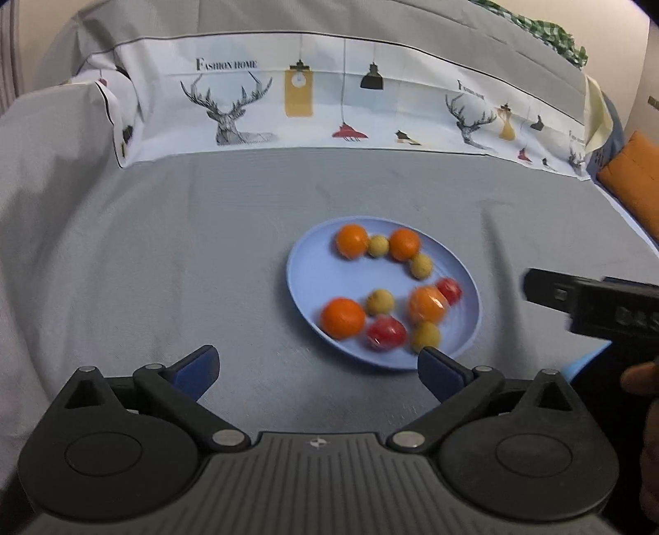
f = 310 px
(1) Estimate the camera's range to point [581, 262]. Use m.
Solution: 0.42 metres.
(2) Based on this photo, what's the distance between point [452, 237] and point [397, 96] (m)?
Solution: 0.43 metres.
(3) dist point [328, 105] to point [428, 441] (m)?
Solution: 0.69 metres.
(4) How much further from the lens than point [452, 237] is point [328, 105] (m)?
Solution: 0.20 metres.
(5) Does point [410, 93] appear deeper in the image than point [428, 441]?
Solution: Yes.
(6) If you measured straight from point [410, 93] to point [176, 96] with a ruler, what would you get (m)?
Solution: 0.53 metres.
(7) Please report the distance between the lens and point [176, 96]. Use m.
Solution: 0.49 metres.
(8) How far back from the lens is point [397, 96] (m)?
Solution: 0.62 metres.
